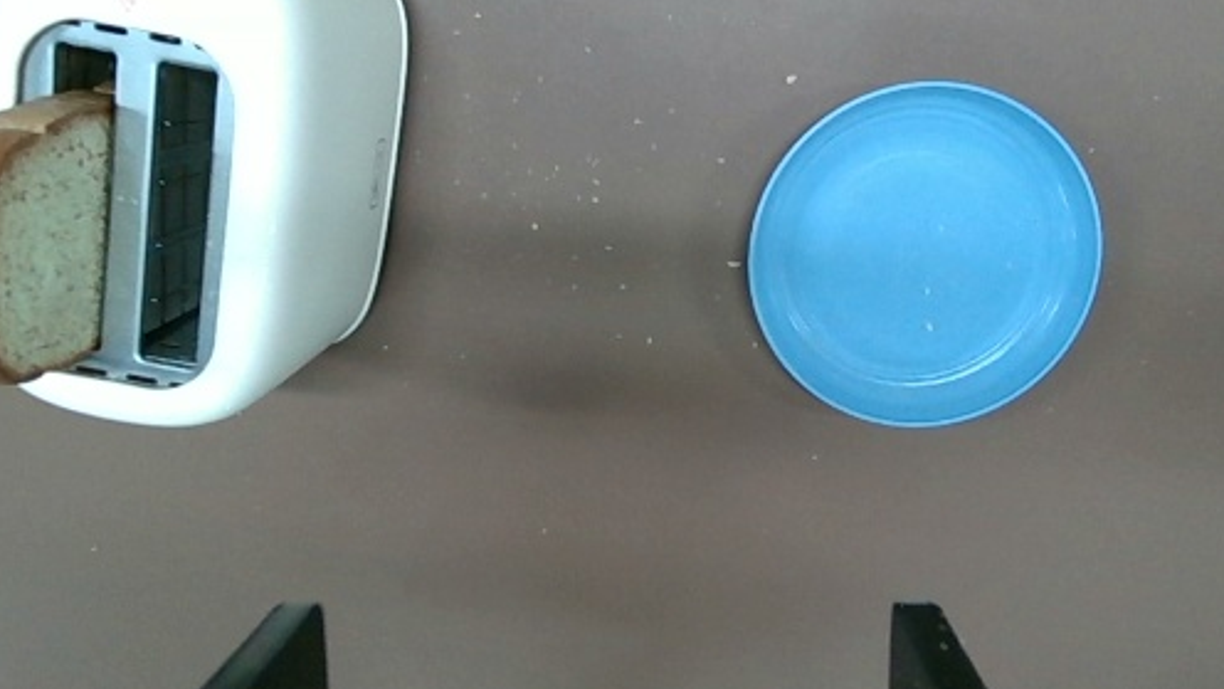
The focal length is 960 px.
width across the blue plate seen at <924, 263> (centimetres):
19.7
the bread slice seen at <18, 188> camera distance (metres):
0.341
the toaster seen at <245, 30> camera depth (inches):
14.9
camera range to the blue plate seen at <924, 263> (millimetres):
554
